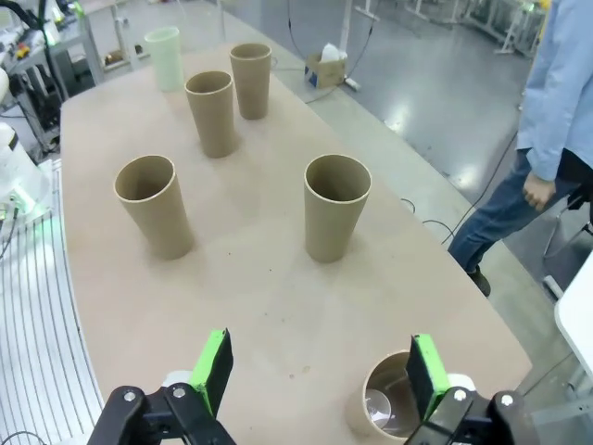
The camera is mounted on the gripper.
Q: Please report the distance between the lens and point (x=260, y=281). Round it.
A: 20in or so.
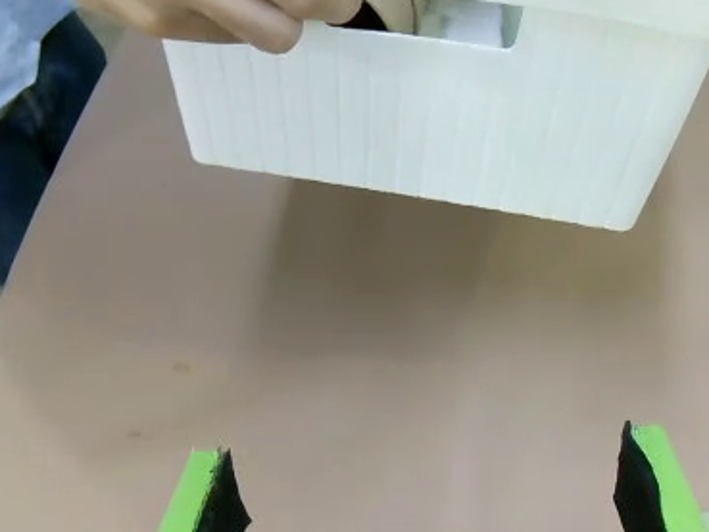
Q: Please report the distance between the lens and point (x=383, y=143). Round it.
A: 14in or so.
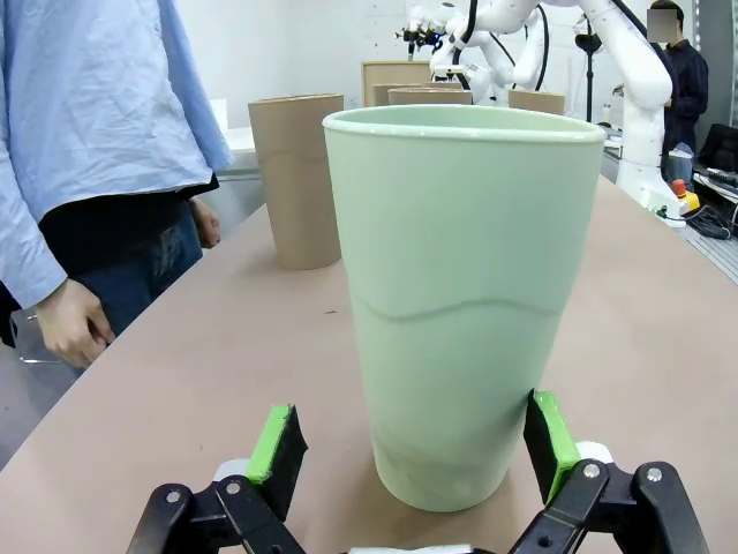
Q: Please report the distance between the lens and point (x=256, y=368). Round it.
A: 10in or so.
